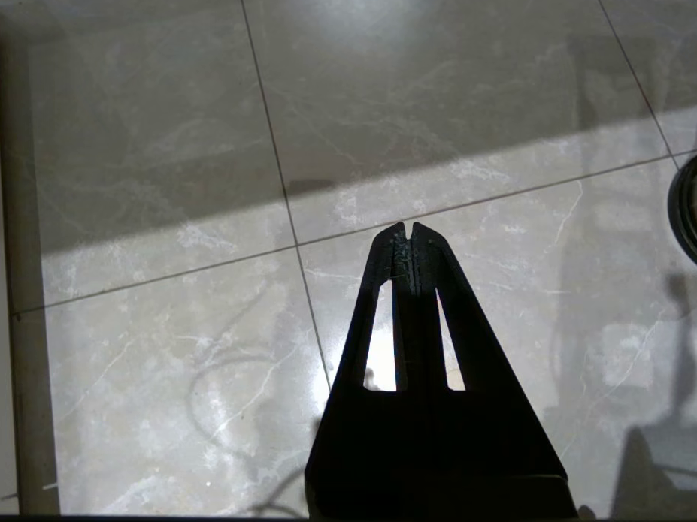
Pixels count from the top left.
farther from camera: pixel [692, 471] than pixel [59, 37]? No
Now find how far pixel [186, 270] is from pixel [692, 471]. 0.756 meters
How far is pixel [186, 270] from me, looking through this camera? 0.739 meters
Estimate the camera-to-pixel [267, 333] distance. 0.707 meters
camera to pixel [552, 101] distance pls 0.810 meters
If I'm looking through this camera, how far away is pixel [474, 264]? 0.727 meters
